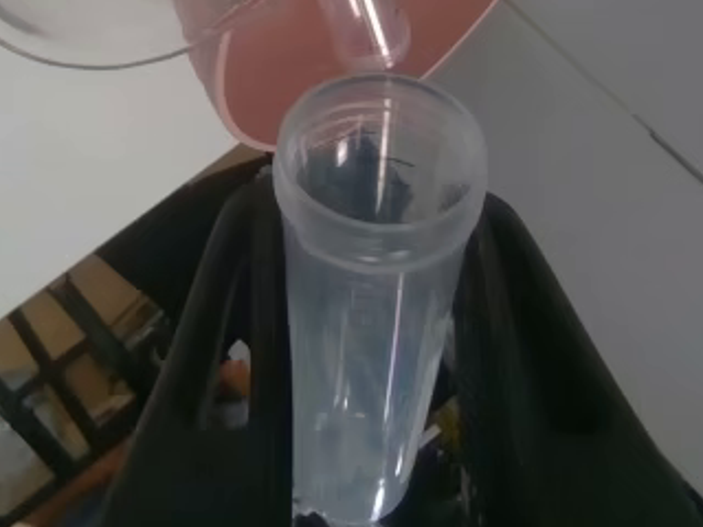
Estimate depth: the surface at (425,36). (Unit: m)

0.298 metres

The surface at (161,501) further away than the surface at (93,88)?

no

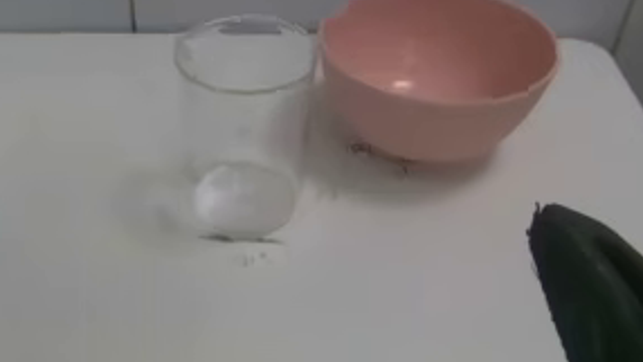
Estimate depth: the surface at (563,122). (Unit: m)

0.560 metres

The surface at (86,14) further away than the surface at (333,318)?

yes

